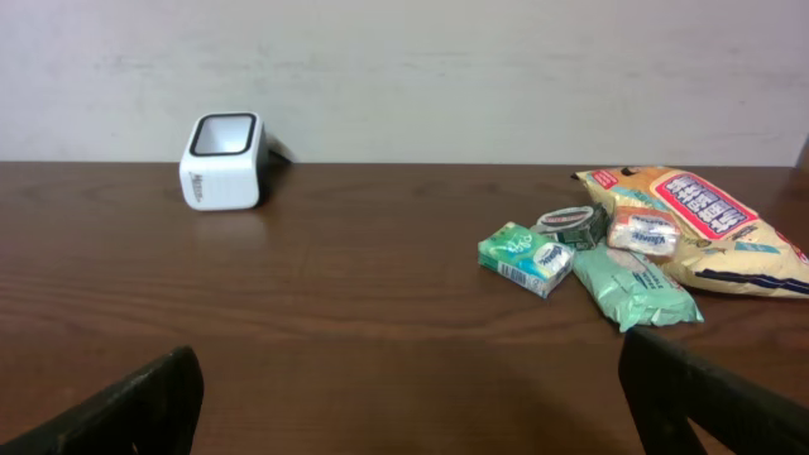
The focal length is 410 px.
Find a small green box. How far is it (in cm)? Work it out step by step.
Position in the image: (527, 258)
Opposite edges: (490, 236), (564, 276)
Apparent size = sqrt((564 - 490)^2 + (276 - 236)^2) = 84 px
True size: about 7.6 cm
Depth = focal length * true size / apparent size = 410 * 7.6 / 84 = 37.1 cm
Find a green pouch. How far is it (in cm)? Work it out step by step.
Position in the image: (635, 290)
Opposite edges: (580, 251), (669, 324)
Apparent size = sqrt((669 - 580)^2 + (324 - 251)^2) = 115 px
True size: about 9.2 cm
Depth = focal length * true size / apparent size = 410 * 9.2 / 115 = 32.8 cm
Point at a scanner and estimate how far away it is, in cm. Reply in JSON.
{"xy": [224, 161], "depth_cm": 45.4}
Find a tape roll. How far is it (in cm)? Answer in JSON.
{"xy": [571, 225], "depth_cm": 39.9}
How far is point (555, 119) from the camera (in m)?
0.56
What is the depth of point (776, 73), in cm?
52.6
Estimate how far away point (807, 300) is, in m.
0.35
